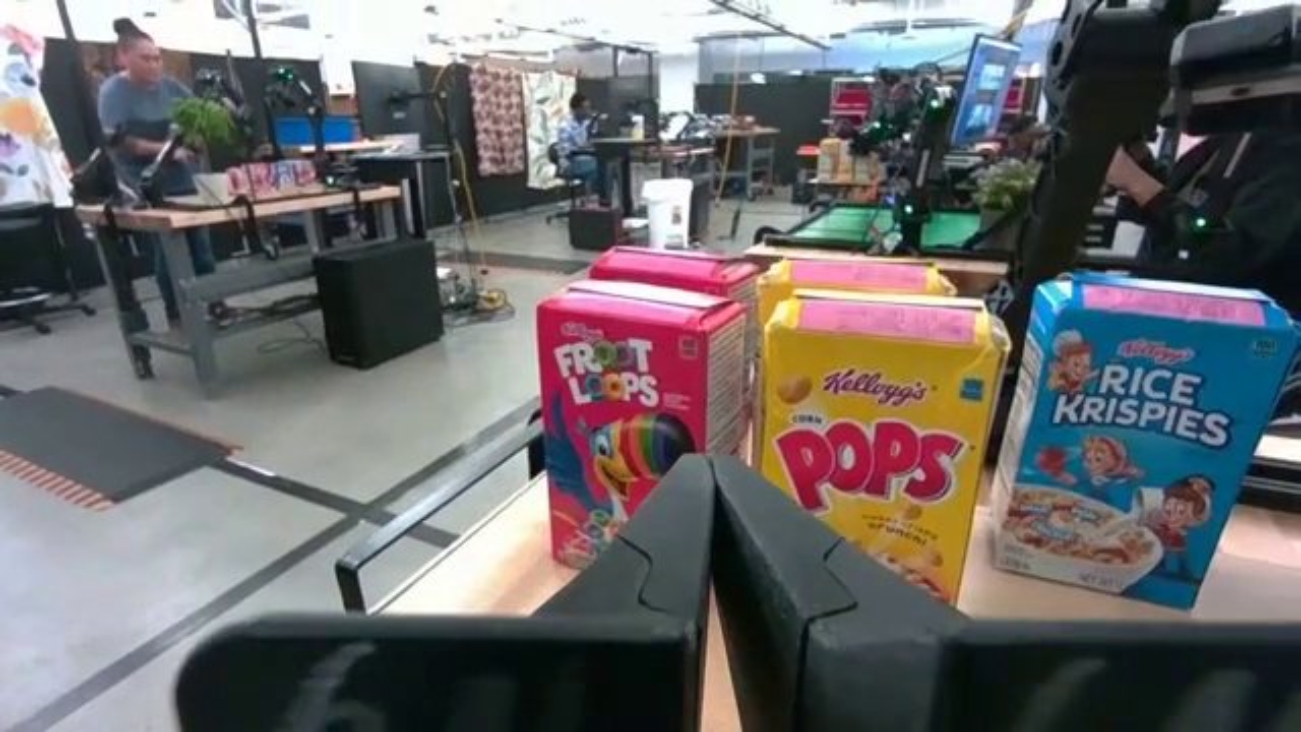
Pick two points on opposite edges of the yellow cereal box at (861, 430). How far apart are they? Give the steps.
Real span ≈ 7.2 cm
Edge pixels: (765, 411), (982, 455)
Apparent span = sqrt((982 - 765)^2 + (455 - 411)^2) = 221 px
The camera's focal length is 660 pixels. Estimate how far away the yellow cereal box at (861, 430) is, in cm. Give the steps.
Distance from the camera = focal length * real span / apparent span = 660 * 7.2 / 221 = 21.5 cm
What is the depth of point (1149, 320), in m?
0.235
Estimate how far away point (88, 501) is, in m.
2.300
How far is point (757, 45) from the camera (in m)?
5.246
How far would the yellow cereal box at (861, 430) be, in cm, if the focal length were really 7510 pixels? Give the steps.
Distance from the camera = focal length * real span / apparent span = 7510 * 7.2 / 221 = 244.7 cm
